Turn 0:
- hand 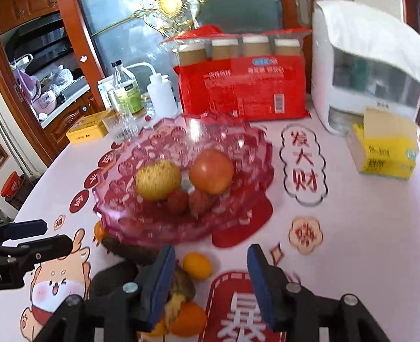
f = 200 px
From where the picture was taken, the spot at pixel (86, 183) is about 16 inches away.
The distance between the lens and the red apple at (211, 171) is 11 inches.
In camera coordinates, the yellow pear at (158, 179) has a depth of 11 inches.
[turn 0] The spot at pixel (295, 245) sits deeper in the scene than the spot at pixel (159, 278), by 6 inches.
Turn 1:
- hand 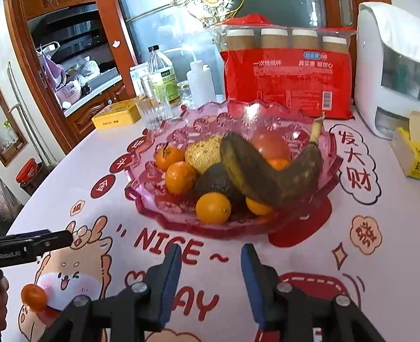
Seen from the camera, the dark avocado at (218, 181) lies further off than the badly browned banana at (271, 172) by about 3 inches.
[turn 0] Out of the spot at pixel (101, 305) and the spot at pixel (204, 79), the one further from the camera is the spot at pixel (204, 79).
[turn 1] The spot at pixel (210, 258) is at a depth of 8 inches.
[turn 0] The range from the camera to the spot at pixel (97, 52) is 21 inches.
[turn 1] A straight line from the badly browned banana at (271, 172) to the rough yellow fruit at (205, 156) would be 5 inches long.
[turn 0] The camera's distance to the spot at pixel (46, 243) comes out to 4 inches.
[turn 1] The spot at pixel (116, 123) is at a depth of 22 inches.
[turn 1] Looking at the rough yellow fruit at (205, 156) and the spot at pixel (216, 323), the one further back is the rough yellow fruit at (205, 156).
